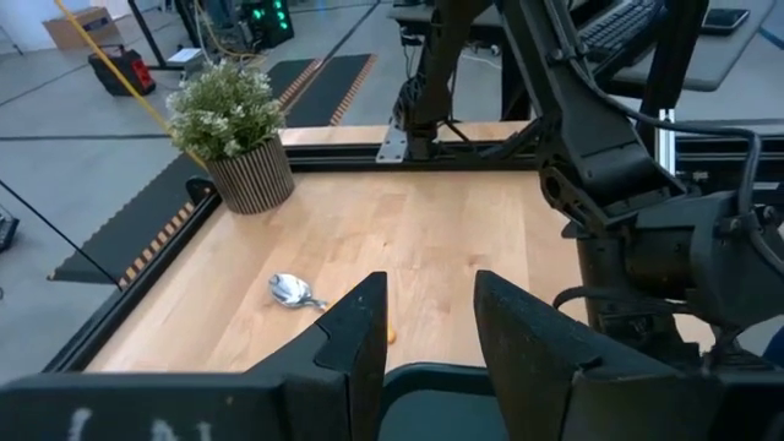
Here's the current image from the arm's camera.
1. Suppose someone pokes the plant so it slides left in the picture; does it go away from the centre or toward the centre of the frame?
away from the centre
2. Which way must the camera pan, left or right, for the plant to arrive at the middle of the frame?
left
